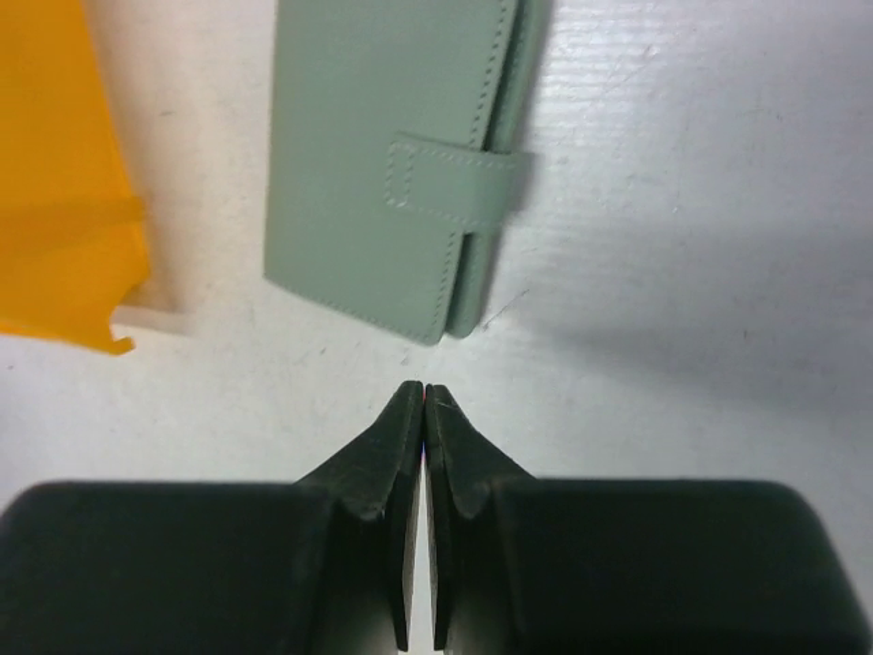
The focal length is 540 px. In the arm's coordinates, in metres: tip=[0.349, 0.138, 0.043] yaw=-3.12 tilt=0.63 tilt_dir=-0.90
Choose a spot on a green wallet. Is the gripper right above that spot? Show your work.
Green wallet: pixel (398, 94)
Spot straight below the gripper: (472, 341)
Offset right in the picture ≈ -0.017 m
Offset up in the picture ≈ 0.077 m
Picture right, in the arm's axes = (cos(yaw), sin(yaw)) = (cos(-3.12), sin(-3.12)) = (-1.000, -0.022)
Picture up, in the arm's axes = (-sin(yaw), cos(yaw)) = (0.022, -1.000)
Move = offset right * picture right + offset up * picture up = -0.017 * (-1.000, -0.022) + 0.077 * (0.022, -1.000) = (0.019, -0.077) m
Goal = tip + move = (0.349, 0.138) + (0.019, -0.077) = (0.368, 0.061) m
Distance to move = sqrt(0.019^2 + (-0.077)^2) = 0.079 m
Lined up (within 0.02 m)? 0.079 >= 0.02, so no
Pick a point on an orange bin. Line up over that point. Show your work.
Orange bin: pixel (74, 255)
Spot straight below the gripper: (472, 341)
Offset right in the picture ≈ -0.147 m
Offset up in the picture ≈ 0.023 m
Picture right, in the arm's axes = (cos(yaw), sin(yaw)) = (cos(-3.12), sin(-3.12)) = (-1.000, -0.022)
Picture up, in the arm's axes = (-sin(yaw), cos(yaw)) = (0.022, -1.000)
Move = offset right * picture right + offset up * picture up = -0.147 * (-1.000, -0.022) + 0.023 * (0.022, -1.000) = (0.148, -0.020) m
Goal = tip + move = (0.349, 0.138) + (0.148, -0.020) = (0.497, 0.118) m
Distance to move = sqrt(0.148^2 + (-0.020)^2) = 0.149 m
Lined up before moving (within 0.02 m)? 0.149 >= 0.02, so no
